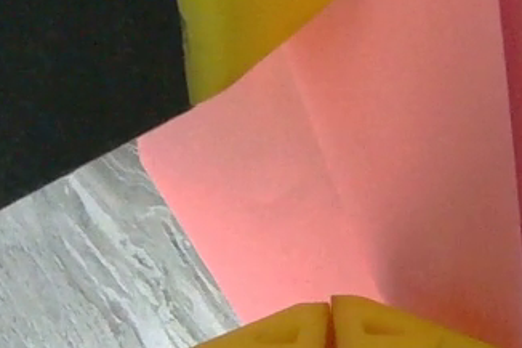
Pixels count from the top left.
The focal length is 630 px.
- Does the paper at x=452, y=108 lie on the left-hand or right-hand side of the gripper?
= right
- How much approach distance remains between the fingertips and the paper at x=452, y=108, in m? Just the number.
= 0.013
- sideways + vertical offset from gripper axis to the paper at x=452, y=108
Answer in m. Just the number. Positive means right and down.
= 0.018, -0.030
